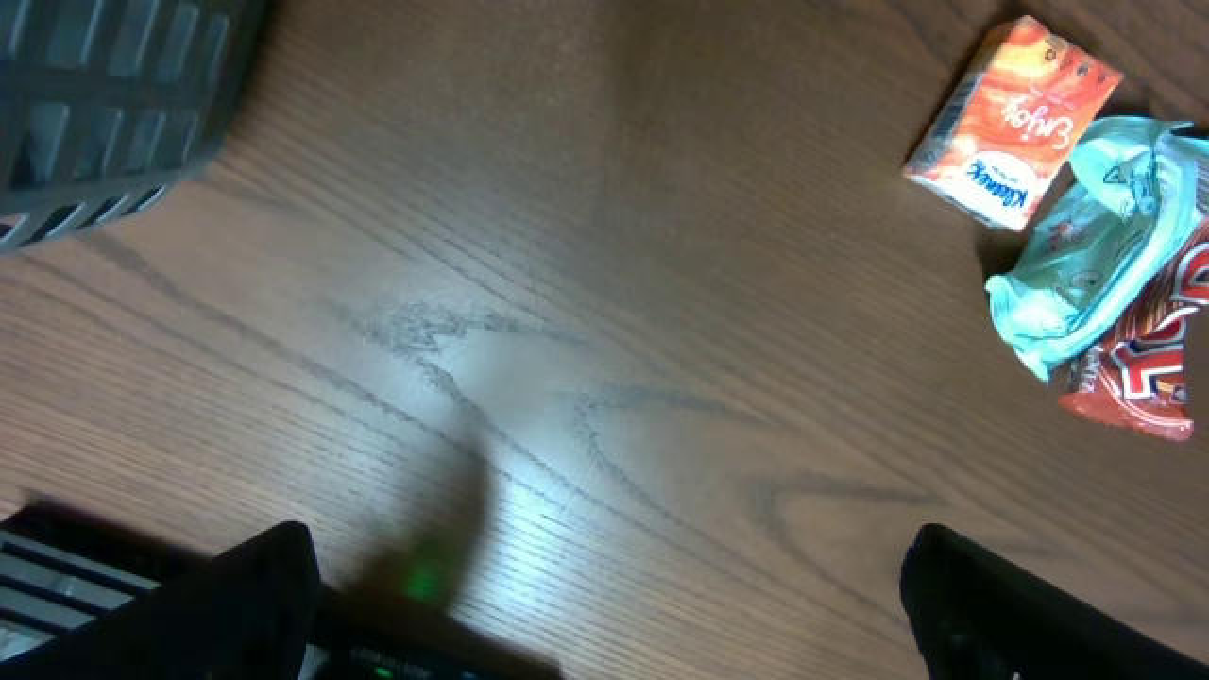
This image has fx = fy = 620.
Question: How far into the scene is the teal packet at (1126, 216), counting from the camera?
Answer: I'd say 26.2 cm.

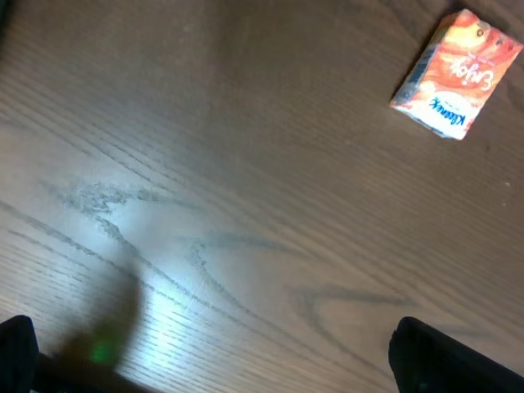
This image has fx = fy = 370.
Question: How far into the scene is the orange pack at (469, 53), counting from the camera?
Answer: I'd say 25.1 cm.

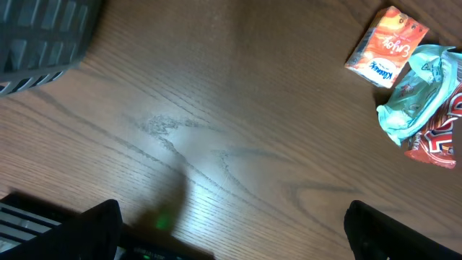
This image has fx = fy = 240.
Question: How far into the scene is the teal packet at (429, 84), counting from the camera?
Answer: I'd say 26.7 cm.

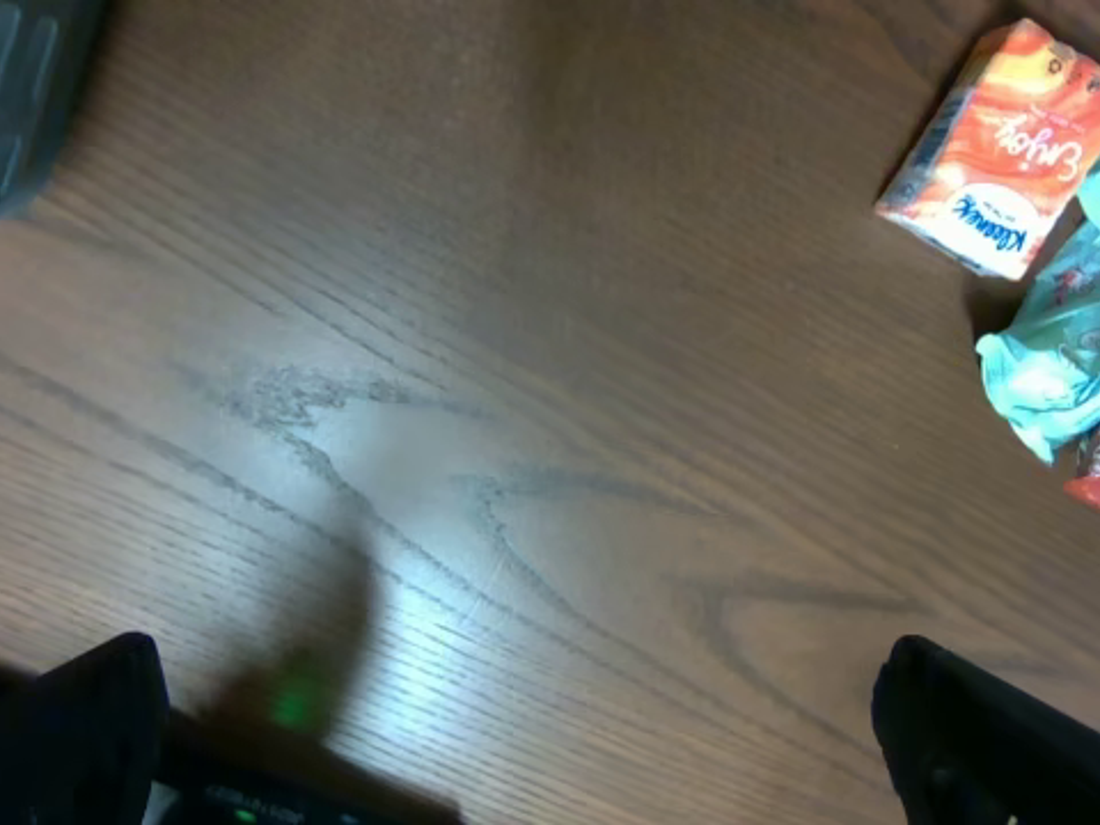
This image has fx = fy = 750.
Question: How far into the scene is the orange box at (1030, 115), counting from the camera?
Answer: I'd say 25.2 cm.

